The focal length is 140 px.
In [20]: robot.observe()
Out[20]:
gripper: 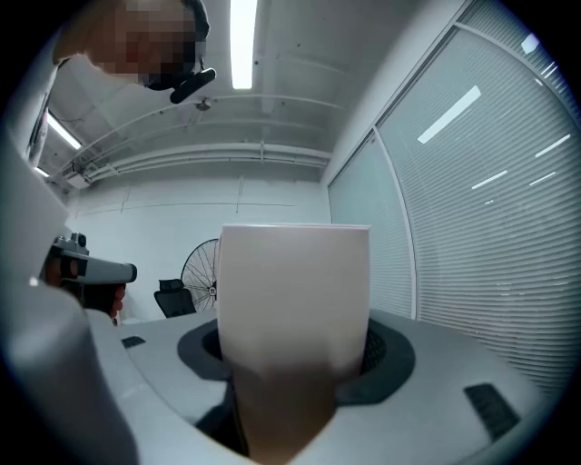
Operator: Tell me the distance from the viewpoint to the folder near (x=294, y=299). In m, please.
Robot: 0.07 m
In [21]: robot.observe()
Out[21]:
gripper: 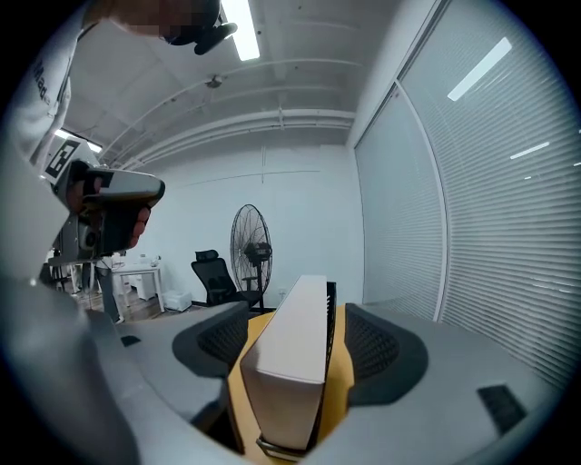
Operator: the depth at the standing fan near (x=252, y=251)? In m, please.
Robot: 1.14 m
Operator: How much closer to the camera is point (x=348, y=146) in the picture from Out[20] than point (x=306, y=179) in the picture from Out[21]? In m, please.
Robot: 0.59 m
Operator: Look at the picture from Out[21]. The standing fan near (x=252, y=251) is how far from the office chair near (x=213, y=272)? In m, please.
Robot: 1.09 m
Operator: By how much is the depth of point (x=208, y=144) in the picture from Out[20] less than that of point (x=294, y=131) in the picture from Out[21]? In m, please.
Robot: 0.55 m
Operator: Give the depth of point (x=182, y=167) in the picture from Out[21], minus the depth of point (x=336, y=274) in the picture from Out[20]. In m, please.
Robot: 2.09 m
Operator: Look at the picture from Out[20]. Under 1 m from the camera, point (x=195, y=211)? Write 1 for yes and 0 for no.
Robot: 0
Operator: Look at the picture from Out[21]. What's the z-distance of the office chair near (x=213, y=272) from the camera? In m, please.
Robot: 1.78 m
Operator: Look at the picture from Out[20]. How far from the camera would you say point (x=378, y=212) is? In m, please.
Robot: 1.05 m
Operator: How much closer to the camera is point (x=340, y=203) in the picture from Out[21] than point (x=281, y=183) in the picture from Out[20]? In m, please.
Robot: 0.33 m
